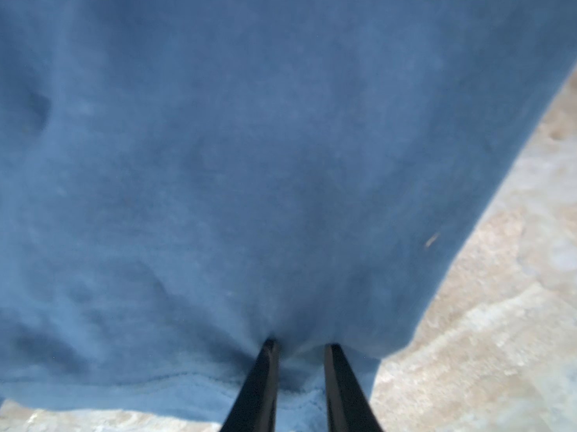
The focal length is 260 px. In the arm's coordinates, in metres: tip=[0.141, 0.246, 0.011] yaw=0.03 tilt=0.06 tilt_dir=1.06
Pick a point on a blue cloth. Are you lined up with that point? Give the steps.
Blue cloth: pixel (224, 141)
Where the gripper would land: (310, 354)
Error right in the picture ≈ -0.020 m
Error up in the picture ≈ 0.073 m
Picture right, in the arm's axes = (cos(yaw), sin(yaw)) = (cos(0.03), sin(0.03)) = (1.000, 0.030)
Picture up, in the arm's axes = (-sin(yaw), cos(yaw)) = (-0.030, 1.000)
Move = error right × picture right + error up × picture up = -0.020 × (1.000, 0.030) + 0.073 × (-0.030, 1.000) = (-0.022, 0.072) m
Target = tip + move = (0.141, 0.246) + (-0.022, 0.072) = (0.119, 0.318) m
Length of the move = √((-0.022)² + 0.072²) = 0.075 m
Lined up (within 0.02 m)? 0.075 ≥ 0.02, so no
